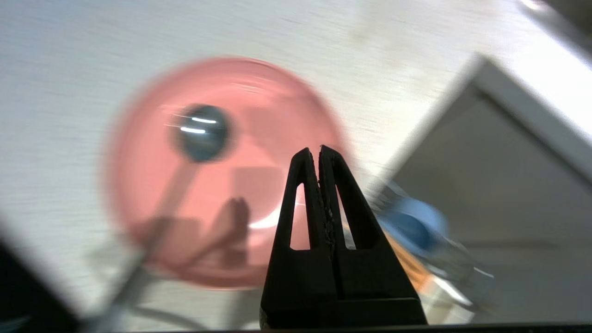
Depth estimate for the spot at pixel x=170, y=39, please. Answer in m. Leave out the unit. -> 0.318
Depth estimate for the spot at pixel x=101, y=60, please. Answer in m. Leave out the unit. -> 0.306
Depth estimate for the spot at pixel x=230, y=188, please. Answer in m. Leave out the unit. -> 0.277
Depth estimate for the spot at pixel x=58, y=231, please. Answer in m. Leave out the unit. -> 0.257
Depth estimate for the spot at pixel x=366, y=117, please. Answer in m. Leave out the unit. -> 0.312
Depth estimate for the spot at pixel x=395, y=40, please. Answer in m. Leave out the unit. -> 0.341
